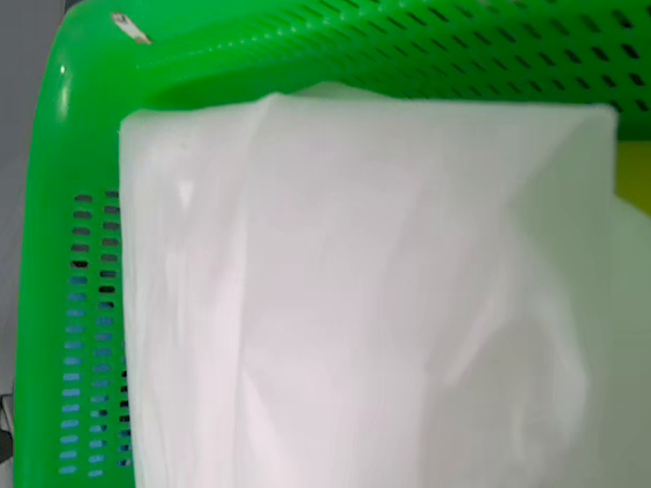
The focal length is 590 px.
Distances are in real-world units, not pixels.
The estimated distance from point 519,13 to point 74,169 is 24 centimeters.
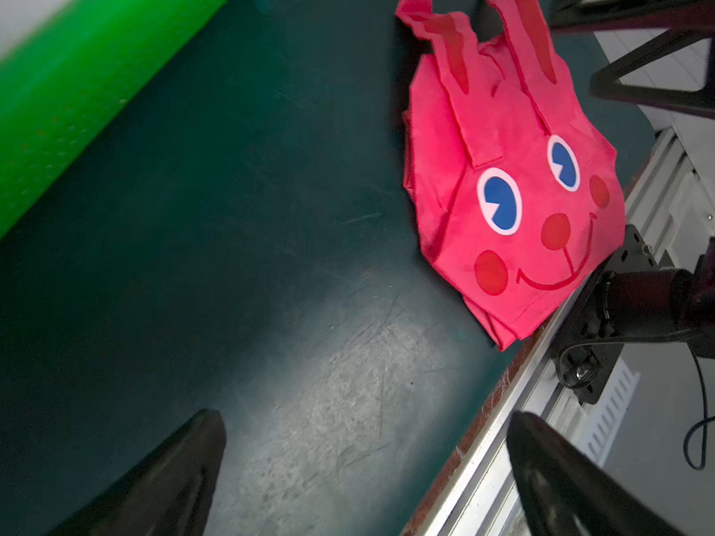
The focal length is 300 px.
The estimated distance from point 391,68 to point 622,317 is 31 centimeters.
